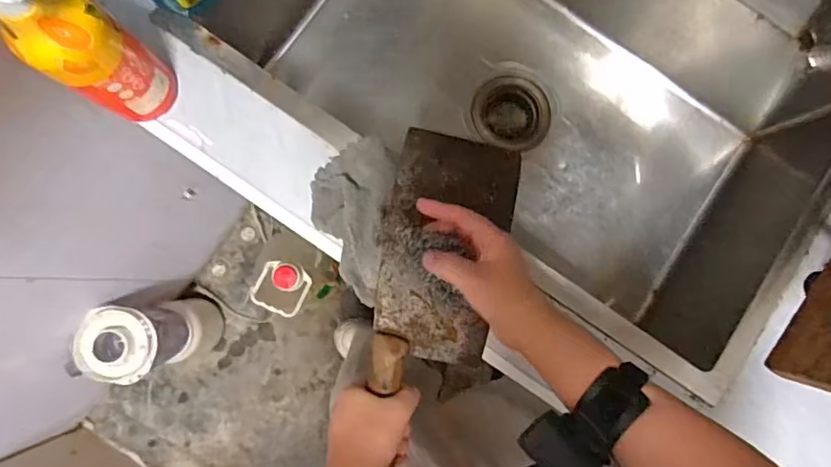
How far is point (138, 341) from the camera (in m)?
0.98
